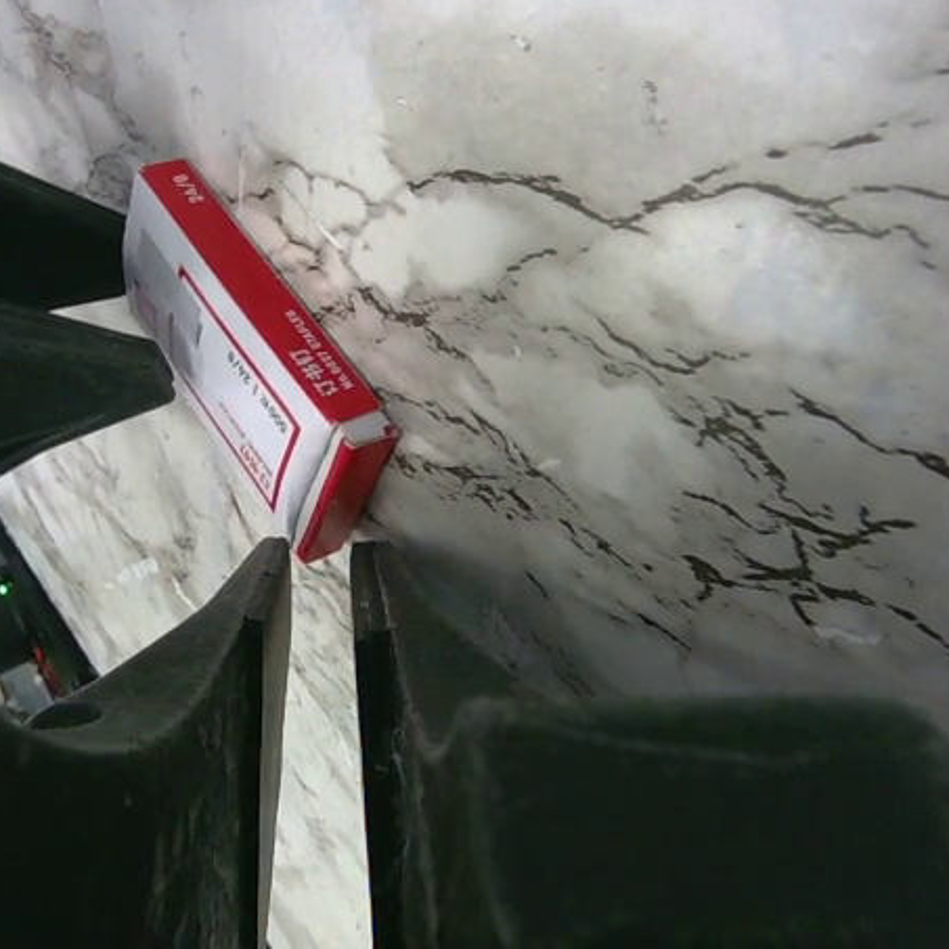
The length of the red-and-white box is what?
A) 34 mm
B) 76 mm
B
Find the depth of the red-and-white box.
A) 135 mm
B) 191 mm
A
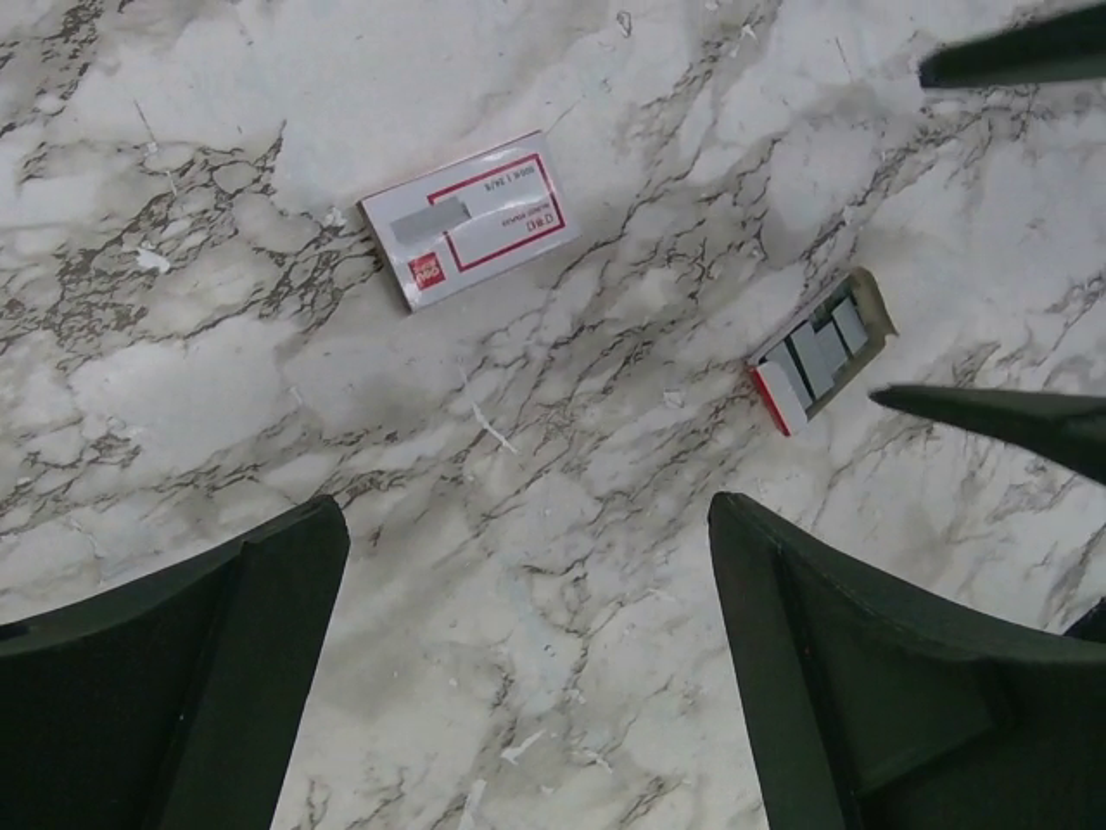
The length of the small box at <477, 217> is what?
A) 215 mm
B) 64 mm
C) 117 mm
B
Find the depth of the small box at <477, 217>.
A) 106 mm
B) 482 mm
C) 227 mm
C
